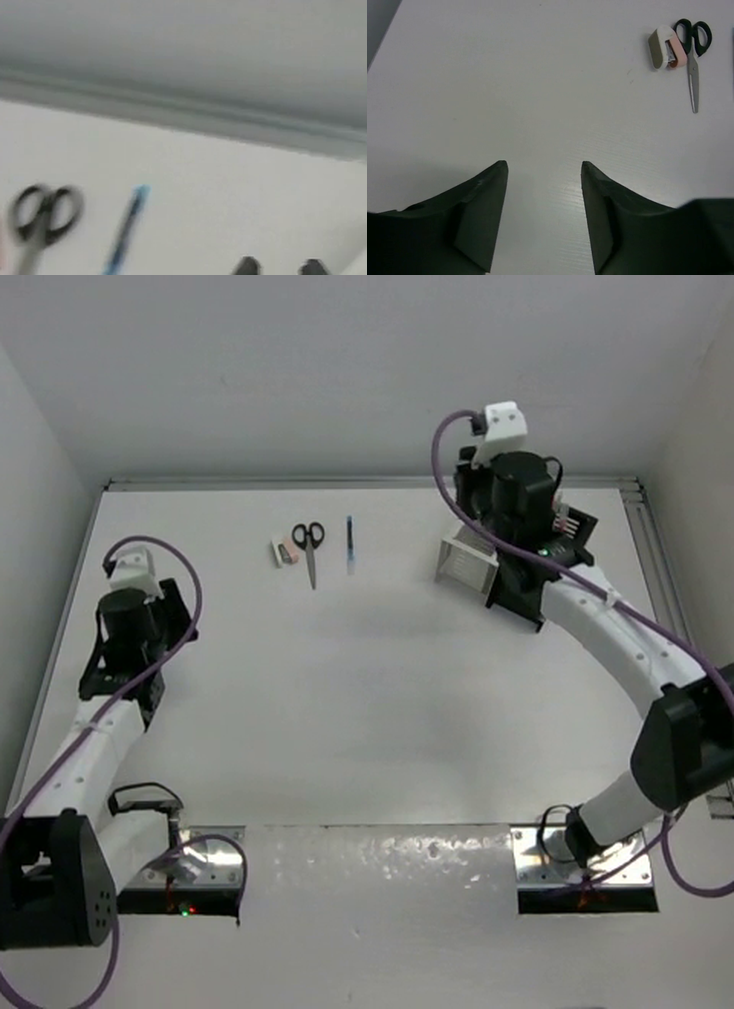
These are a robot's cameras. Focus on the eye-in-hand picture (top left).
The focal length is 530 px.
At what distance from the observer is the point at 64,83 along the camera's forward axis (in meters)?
0.658

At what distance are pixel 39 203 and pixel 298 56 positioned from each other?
11.56 inches

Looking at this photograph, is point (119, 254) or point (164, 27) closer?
point (119, 254)

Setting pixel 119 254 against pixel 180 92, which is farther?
pixel 180 92

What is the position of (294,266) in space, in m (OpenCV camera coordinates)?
(0.099, 0.116, 0.457)

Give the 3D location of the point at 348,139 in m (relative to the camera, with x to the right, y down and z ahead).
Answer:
(0.179, 0.001, 0.554)

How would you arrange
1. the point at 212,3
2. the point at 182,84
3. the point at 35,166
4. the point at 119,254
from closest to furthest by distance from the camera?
the point at 119,254 → the point at 212,3 → the point at 35,166 → the point at 182,84

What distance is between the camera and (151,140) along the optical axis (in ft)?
1.863

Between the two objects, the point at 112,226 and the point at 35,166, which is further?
the point at 35,166

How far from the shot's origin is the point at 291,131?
571 millimetres

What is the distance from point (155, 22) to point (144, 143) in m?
0.126

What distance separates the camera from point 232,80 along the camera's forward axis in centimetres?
59.3

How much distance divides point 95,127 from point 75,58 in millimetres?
109

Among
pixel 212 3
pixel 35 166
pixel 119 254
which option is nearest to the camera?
pixel 119 254

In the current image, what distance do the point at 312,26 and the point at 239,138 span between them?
0.141 m

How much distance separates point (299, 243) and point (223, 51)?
8.67 inches

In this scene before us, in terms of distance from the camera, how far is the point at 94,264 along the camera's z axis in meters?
0.490

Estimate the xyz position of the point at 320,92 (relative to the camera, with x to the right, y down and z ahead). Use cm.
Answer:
(14.8, -4.9, 56.0)

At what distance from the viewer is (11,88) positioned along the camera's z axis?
2.163 ft

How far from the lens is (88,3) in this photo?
0.585m

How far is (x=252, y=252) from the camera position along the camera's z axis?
0.472 meters

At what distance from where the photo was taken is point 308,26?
50.4 cm

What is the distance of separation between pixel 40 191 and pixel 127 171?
0.277ft
